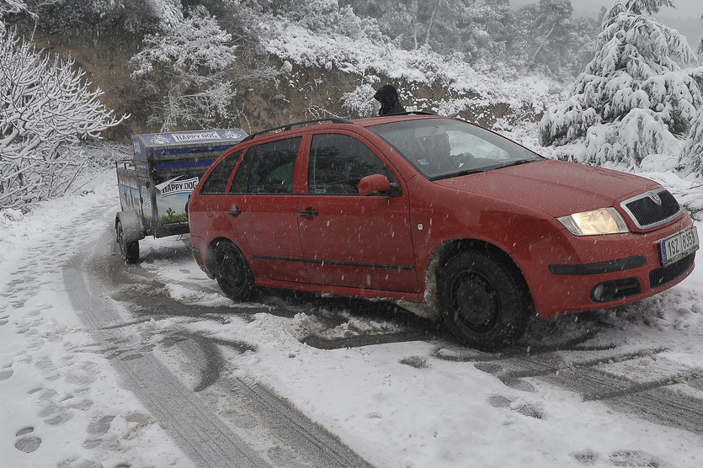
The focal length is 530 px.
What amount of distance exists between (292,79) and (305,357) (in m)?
22.1

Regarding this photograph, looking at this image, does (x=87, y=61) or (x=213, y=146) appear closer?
(x=213, y=146)

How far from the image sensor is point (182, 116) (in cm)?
2159

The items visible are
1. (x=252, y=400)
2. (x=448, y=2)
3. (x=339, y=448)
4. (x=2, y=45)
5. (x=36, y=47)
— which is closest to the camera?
(x=339, y=448)

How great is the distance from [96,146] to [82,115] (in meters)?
9.25

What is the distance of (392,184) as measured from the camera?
148 inches

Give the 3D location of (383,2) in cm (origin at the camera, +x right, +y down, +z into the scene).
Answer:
(242, -1743, 4004)

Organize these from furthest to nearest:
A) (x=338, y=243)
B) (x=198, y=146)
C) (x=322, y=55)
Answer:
(x=322, y=55) > (x=198, y=146) > (x=338, y=243)

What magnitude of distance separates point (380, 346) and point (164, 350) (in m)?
1.69

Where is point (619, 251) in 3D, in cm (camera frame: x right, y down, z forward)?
(156, 10, 307)

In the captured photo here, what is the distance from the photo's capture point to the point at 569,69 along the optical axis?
2001 inches

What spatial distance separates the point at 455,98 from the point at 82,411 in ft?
87.0

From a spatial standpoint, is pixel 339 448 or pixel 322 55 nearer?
pixel 339 448

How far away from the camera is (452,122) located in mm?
4630

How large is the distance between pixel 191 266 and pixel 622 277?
5.79 metres

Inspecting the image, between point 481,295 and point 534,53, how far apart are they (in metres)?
53.2

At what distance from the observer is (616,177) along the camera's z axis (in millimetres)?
3731

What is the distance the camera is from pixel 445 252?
3.62m

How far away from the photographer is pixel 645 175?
25.3ft

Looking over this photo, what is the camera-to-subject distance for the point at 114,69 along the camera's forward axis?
21.5m

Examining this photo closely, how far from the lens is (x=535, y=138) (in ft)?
73.3

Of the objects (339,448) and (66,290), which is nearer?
(339,448)

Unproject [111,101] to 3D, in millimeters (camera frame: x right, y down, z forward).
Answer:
(-9640, -5327, 21400)
